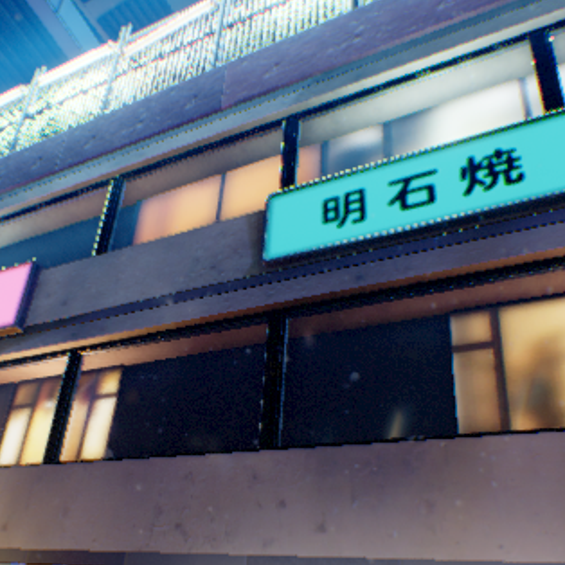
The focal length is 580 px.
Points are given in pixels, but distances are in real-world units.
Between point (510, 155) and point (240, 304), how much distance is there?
2874 millimetres

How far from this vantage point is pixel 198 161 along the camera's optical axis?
28.2 ft

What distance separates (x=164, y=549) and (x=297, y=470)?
4.70 feet

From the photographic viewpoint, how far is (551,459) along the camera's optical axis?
4.31 m

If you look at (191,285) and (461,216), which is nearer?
(461,216)

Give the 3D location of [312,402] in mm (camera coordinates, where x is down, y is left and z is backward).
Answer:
(1276, -288, -6006)

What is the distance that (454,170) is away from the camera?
6178 mm

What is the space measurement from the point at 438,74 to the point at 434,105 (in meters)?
0.38

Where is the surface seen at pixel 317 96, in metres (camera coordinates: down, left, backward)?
(-2.22, -0.35, -7.83)

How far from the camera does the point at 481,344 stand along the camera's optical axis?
18.8 feet

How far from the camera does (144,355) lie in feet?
23.3

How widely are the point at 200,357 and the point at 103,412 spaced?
1.45 meters

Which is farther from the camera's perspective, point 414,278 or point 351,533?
point 414,278

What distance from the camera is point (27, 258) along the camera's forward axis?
9.56 metres

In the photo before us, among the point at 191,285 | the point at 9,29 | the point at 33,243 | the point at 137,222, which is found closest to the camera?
the point at 191,285

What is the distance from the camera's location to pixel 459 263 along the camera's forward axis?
560 centimetres

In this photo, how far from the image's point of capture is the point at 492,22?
7.35 metres

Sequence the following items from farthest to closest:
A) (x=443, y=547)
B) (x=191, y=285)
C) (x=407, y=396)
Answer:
(x=191, y=285) → (x=407, y=396) → (x=443, y=547)

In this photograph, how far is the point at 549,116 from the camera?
6.12 m

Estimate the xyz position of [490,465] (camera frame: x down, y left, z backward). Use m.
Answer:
(1.40, -1.53, -4.42)

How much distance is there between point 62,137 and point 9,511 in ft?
21.5

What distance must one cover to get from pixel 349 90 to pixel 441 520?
533 cm

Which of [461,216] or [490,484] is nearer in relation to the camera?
[490,484]
